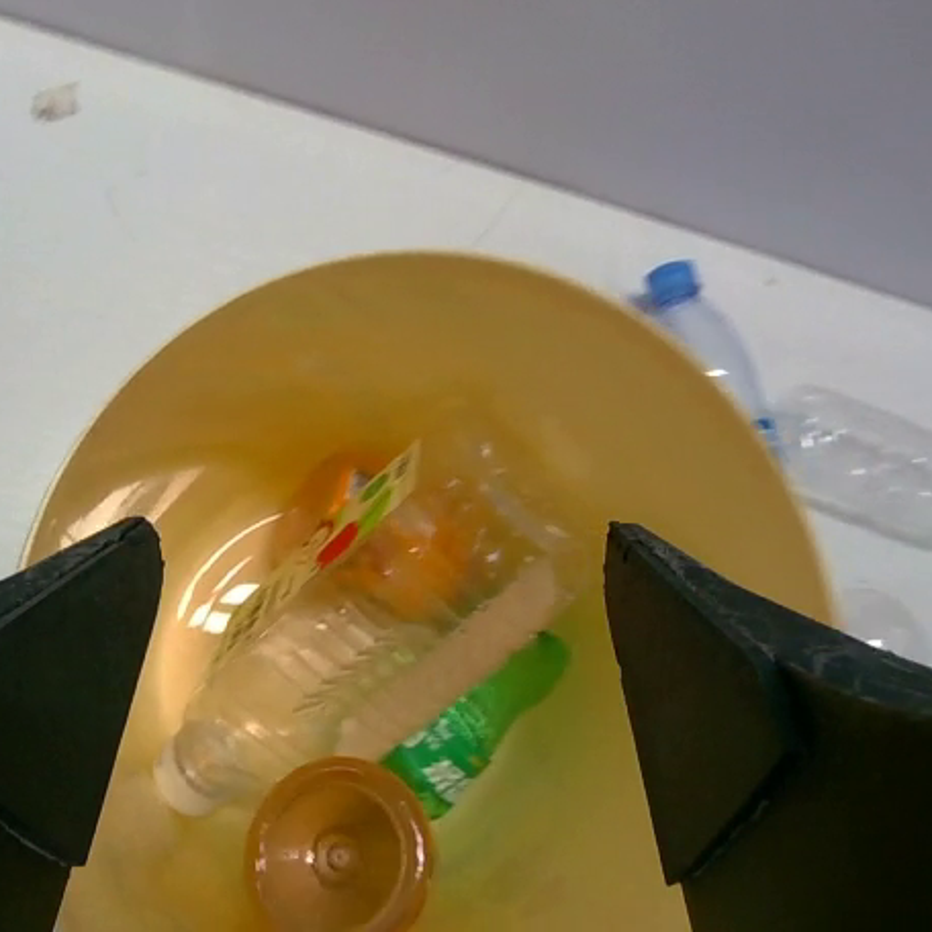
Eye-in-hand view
required lateral move for the green bottle at (438, 763) ... Right
fingertip plane to the green bottle at (438, 763) ... 1.6 inches
